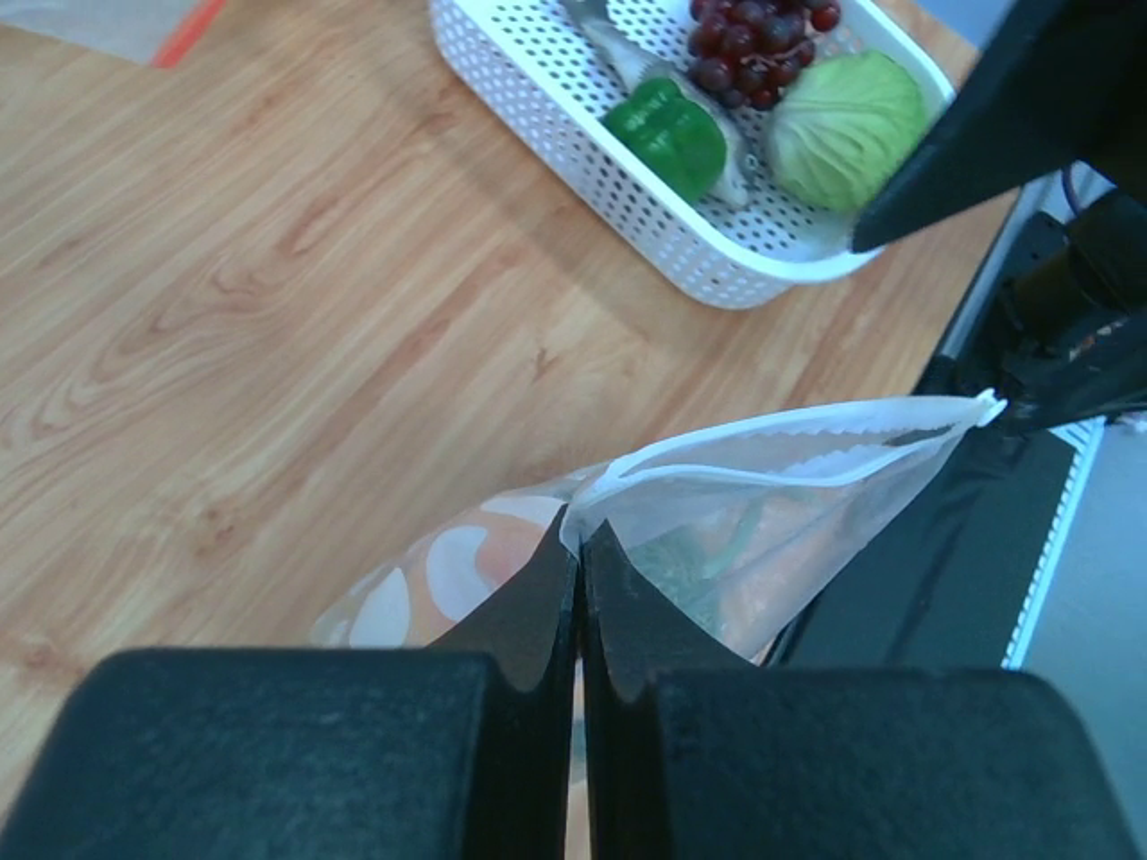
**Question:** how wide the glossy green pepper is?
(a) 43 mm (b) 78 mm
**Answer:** a

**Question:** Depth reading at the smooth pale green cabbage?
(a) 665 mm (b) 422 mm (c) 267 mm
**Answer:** b

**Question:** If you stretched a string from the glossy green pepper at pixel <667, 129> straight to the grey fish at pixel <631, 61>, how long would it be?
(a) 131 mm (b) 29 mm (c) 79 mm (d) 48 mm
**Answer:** a

